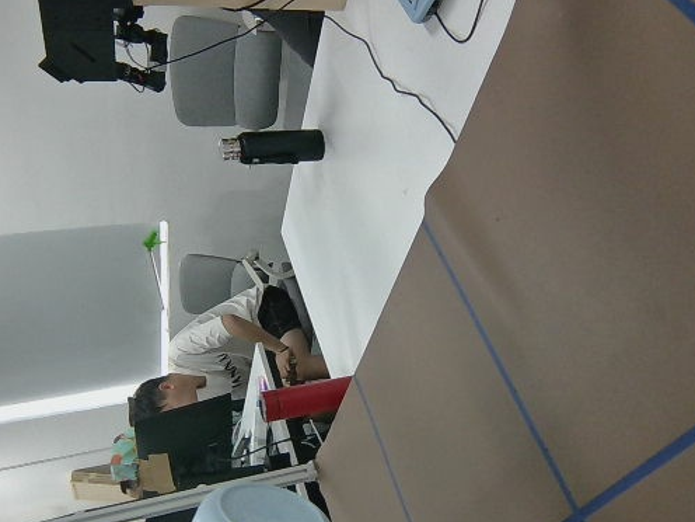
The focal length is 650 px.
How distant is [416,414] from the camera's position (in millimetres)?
932

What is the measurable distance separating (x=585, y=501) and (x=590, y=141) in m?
0.336

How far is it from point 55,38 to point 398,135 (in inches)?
24.37

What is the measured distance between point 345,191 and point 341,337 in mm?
343

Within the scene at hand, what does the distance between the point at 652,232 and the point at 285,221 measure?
1.338 metres

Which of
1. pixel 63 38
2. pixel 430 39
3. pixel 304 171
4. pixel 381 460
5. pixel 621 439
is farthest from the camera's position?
pixel 304 171

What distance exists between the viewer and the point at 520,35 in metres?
0.631

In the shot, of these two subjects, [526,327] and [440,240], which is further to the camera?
[440,240]

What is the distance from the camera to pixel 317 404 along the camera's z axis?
130.3cm

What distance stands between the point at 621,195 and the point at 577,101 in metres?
0.095

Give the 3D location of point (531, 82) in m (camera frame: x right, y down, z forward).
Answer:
(0.174, -0.169, 0.623)

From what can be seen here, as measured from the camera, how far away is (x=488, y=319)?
73.2cm

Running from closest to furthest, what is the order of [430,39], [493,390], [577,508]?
[577,508]
[493,390]
[430,39]

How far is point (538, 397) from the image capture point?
0.663 m

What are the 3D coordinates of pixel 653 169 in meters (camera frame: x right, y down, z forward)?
(0.235, -0.070, 0.504)

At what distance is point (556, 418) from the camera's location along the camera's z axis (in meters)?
0.640

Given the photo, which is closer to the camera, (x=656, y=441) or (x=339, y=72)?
(x=656, y=441)

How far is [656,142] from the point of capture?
0.499 meters

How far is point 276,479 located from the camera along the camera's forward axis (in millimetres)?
1364

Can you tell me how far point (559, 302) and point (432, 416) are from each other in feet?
1.082

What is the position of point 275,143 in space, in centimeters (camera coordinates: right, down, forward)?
(-15.6, -25.1, 140.3)

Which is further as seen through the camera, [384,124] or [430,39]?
[384,124]

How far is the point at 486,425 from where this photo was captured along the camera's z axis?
75.9 centimetres
